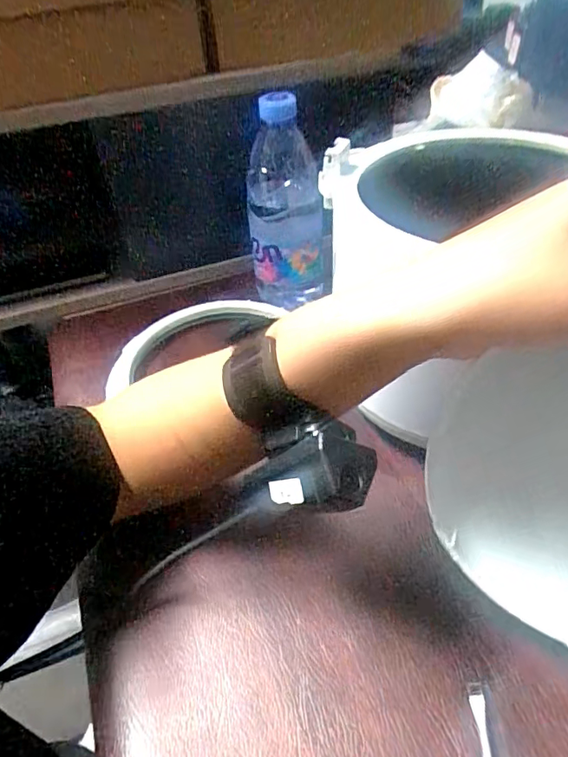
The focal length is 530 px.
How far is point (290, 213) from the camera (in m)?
0.46
